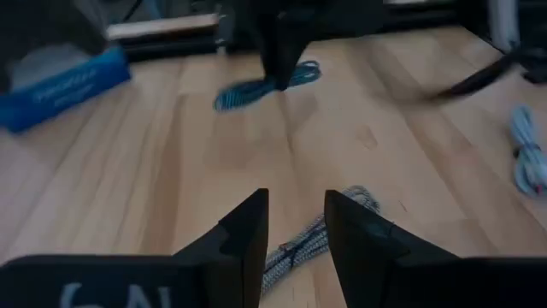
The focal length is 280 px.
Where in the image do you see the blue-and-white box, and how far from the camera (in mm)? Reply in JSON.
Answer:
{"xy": [63, 88], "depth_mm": 363}

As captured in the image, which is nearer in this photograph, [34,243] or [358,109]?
[34,243]

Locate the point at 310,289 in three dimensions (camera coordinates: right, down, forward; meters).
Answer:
(0.025, 0.094, 0.195)

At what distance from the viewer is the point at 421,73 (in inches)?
14.82

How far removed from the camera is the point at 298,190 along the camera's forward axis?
0.255m

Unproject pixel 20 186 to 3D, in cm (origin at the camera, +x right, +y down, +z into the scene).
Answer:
(-26.3, 3.1, 28.3)

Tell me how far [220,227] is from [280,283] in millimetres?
148

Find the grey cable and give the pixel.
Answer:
[312,239]

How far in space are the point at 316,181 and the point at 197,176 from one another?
11.8cm

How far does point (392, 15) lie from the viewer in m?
0.475

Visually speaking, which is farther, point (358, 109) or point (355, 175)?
point (358, 109)

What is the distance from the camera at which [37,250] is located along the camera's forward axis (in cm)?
23.1

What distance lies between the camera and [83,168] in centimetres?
29.4

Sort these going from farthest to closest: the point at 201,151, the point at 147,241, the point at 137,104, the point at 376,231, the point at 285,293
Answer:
the point at 137,104, the point at 201,151, the point at 147,241, the point at 285,293, the point at 376,231

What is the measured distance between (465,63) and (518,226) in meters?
0.262

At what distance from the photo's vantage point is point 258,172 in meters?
0.274

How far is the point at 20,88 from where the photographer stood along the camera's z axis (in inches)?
13.38

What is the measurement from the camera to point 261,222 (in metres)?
0.080

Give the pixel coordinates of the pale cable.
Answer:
(528, 158)

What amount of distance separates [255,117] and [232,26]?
0.219 meters
